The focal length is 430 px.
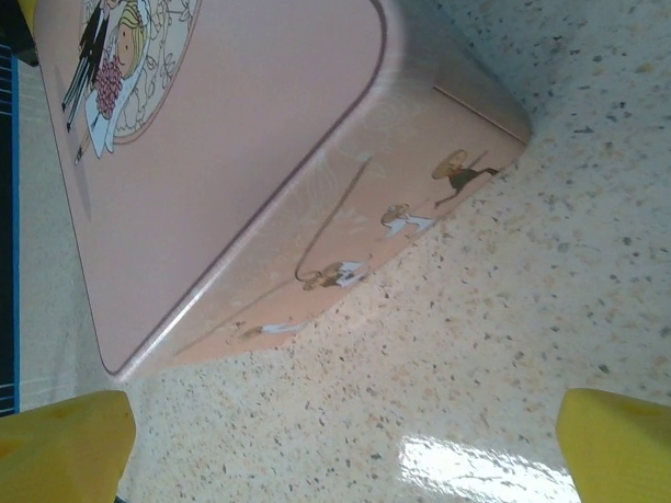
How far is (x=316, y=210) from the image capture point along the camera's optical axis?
11.9 centimetres

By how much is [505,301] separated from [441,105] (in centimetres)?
8.2

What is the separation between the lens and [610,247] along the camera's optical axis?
5.19 inches

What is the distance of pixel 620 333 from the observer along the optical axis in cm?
13.0

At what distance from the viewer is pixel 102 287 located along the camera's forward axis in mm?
182

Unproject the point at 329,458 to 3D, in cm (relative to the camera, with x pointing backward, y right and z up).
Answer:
(-20.8, -0.3, -10.1)

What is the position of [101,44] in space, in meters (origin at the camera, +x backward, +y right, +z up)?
(-0.188, -0.103, 0.092)

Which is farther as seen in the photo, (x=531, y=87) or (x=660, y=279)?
(x=531, y=87)

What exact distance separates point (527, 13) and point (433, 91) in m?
0.085

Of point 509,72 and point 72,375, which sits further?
point 72,375

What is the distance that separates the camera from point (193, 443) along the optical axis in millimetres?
290

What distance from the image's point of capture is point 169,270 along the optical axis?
5.71 inches

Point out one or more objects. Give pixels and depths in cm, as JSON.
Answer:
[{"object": "tin", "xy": [238, 127], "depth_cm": 12.0}]

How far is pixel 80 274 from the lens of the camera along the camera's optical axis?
17.49 inches

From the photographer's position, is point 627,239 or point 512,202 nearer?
point 627,239

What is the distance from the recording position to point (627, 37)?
130 millimetres

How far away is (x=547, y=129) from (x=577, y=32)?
1.25 inches

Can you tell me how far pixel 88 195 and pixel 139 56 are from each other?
71mm
